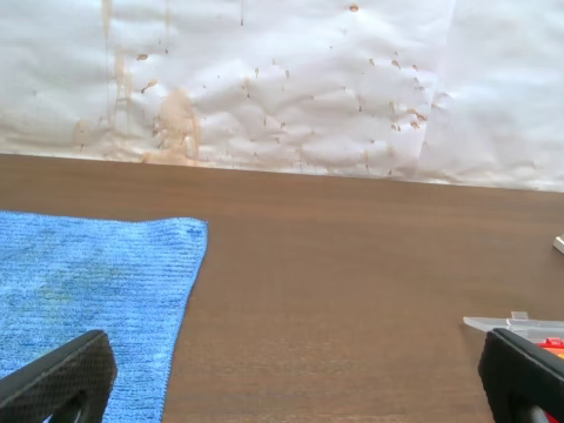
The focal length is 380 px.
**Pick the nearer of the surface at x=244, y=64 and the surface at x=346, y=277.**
The surface at x=346, y=277.

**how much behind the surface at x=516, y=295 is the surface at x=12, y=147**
About 19.1cm.

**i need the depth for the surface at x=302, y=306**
About 36.1cm.

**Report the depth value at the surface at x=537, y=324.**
About 36.7cm.

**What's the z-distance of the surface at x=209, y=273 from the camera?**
About 39.0cm.

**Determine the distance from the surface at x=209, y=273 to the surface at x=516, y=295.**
About 32.8cm.

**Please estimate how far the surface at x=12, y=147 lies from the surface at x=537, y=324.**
About 73.9cm.

